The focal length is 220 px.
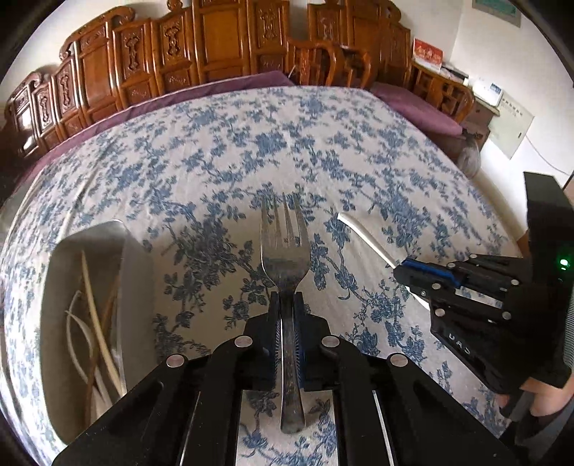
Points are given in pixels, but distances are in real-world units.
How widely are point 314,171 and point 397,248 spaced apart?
0.143m

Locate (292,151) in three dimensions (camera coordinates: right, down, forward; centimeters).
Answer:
(0.8, -13.4, 30.0)

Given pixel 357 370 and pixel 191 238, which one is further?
pixel 191 238

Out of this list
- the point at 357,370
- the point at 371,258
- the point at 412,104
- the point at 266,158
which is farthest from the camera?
the point at 412,104

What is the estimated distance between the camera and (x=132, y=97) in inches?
29.27

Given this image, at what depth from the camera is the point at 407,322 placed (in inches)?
6.84

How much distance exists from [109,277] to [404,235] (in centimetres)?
33.3

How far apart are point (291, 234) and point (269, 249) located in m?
0.018

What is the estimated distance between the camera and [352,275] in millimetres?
198

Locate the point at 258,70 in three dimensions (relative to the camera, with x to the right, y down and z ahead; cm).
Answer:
(-14.3, -89.1, 86.7)

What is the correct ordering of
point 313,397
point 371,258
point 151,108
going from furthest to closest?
point 151,108 → point 371,258 → point 313,397

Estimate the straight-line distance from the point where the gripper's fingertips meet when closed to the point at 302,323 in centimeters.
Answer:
3.9

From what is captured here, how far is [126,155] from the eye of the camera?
0.303m

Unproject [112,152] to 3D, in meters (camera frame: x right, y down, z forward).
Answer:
(-0.355, -0.187, 0.315)

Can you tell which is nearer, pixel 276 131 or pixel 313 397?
pixel 313 397

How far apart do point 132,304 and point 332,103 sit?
51.9cm

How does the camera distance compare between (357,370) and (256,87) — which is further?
(256,87)

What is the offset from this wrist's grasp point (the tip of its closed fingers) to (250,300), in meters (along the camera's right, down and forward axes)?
(-0.030, 0.013, 0.052)

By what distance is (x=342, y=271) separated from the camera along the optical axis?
20.1cm

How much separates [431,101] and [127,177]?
1454 mm

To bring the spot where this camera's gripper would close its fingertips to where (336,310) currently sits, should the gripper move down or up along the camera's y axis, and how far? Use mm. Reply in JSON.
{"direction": "down", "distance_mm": 23}

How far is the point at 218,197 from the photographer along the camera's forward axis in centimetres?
24.4

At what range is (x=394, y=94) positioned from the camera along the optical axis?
2.595ft

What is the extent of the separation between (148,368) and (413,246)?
0.927 ft

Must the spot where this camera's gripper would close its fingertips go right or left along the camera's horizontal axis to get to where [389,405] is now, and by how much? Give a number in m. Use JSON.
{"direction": "right", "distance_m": 0.035}

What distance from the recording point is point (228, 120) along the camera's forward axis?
35.4 centimetres

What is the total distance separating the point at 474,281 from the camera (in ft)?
0.428
